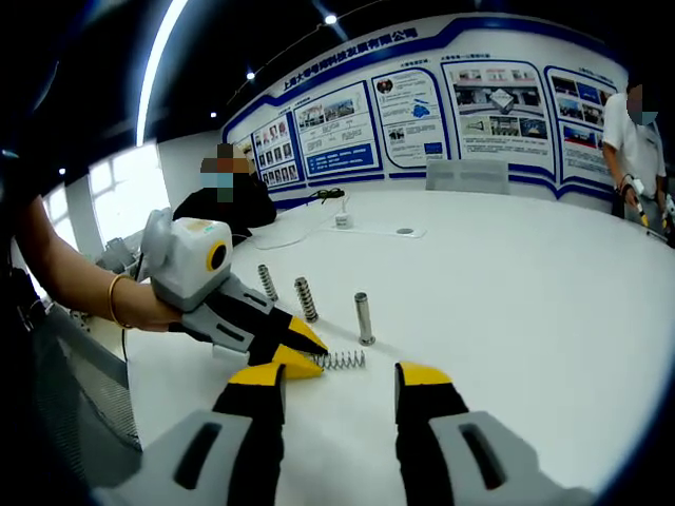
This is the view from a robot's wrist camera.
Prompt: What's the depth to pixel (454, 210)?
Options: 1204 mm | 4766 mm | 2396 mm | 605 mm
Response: 605 mm

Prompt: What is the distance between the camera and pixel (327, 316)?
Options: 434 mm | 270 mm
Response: 270 mm

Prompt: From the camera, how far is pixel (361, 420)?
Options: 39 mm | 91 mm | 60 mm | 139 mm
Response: 139 mm

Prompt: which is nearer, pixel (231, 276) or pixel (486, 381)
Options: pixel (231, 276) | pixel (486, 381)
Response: pixel (486, 381)

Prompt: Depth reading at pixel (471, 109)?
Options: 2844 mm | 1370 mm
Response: 1370 mm

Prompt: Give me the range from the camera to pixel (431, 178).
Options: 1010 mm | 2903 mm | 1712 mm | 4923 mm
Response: 1010 mm

